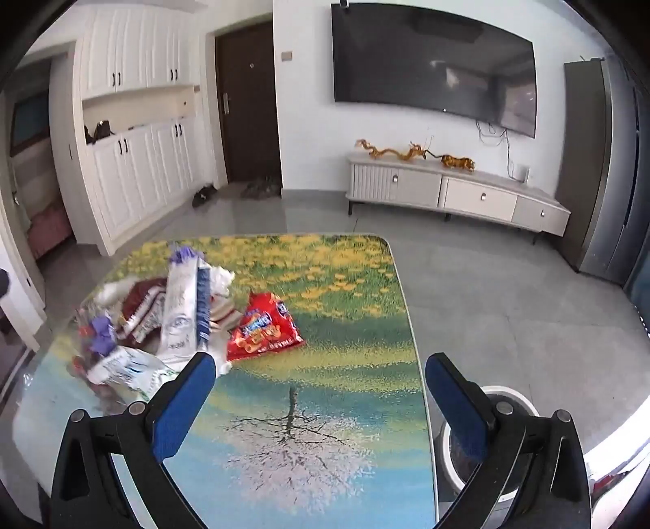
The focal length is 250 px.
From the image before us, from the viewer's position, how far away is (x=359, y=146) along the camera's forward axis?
1.576 metres

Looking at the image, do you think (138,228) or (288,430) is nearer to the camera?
(288,430)

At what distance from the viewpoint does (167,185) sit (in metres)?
1.985

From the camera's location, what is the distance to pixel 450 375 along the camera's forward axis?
8.4 centimetres

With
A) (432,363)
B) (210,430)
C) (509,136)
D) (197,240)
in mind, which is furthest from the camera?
(509,136)

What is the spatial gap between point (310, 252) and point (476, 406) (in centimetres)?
39.0

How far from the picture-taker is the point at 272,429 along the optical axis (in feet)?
0.642

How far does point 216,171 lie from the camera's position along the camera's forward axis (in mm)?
2512

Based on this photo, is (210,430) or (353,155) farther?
(353,155)

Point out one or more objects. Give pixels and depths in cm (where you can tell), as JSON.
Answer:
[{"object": "red bag", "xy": [264, 325], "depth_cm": 26.3}, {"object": "white bin", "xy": [458, 455]}]

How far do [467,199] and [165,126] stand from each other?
2682mm

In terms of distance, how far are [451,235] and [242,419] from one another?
1.671 meters

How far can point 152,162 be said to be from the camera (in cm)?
171.2

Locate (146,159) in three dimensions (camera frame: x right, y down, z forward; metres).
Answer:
(-1.565, -1.118, 1.643)

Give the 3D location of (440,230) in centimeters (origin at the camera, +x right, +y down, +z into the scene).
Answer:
(81.8, -36.3, 155.0)

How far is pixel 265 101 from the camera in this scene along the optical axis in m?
2.080

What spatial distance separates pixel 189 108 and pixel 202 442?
3110mm

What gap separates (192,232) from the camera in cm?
167.5
